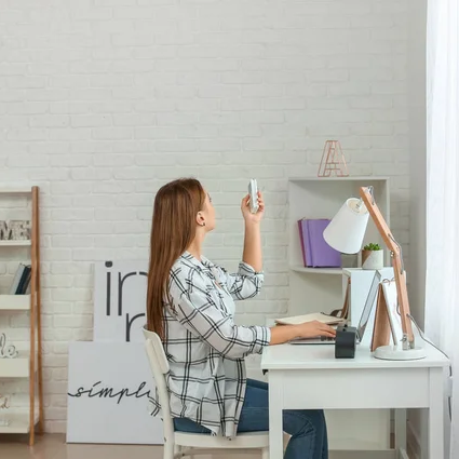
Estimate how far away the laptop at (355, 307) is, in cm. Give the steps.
Edge pixels: (296, 343), (391, 268)
Real size ≈ 42.2 cm
Size in the image = √((391 - 296)² + (343 - 268)²) = 121 px
Focal length ≈ 790 px
Depth = focal length · real size / size in the image = 790 · 42.2 / 121 = 275.5 cm
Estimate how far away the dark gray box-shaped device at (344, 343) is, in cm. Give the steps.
Edge pixels: (346, 324), (346, 358)
Real size ≈ 11.0 cm
Size in the image = 358 - 324 = 34 px
Depth = focal length · real size / size in the image = 790 · 11.0 / 34 = 255.6 cm
